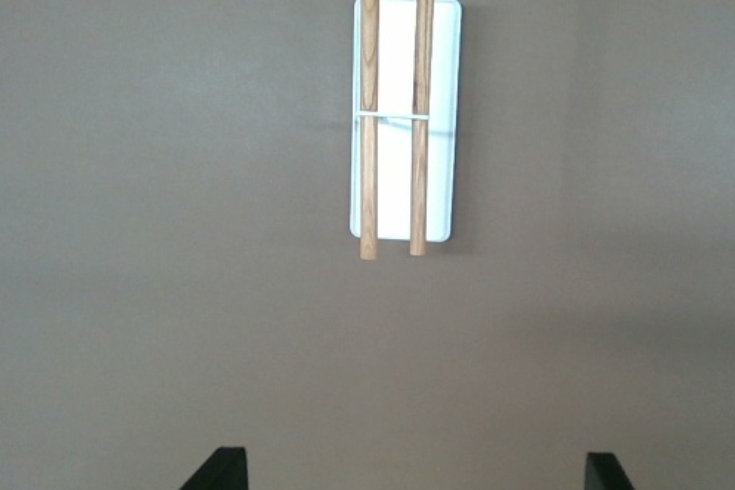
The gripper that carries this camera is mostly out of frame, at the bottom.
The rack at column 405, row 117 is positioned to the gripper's left.
